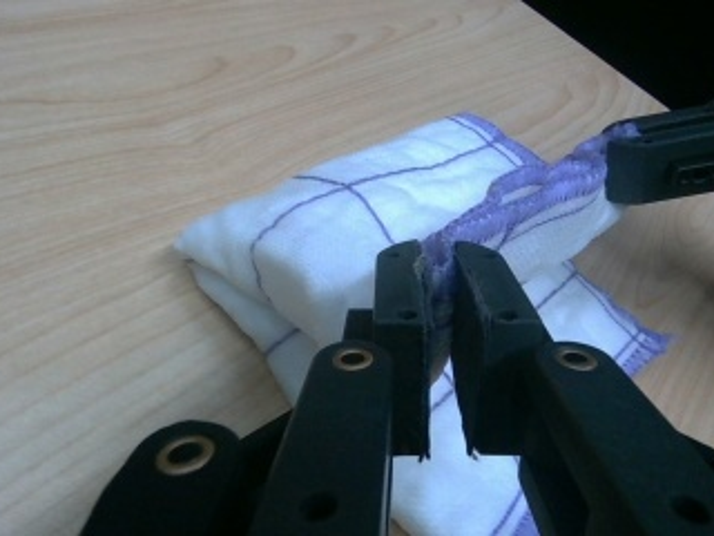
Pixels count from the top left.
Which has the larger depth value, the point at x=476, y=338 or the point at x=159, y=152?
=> point at x=159, y=152
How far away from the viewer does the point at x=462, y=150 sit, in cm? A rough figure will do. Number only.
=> 20
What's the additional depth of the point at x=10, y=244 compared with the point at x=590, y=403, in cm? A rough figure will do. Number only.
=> 10
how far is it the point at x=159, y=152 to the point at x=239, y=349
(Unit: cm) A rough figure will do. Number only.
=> 9
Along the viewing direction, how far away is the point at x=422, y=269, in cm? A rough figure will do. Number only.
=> 10
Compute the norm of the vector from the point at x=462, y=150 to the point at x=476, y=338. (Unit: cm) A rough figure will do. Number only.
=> 14
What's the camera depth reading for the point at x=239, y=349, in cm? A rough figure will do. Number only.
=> 16
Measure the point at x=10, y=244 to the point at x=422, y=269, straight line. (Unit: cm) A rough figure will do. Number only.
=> 13
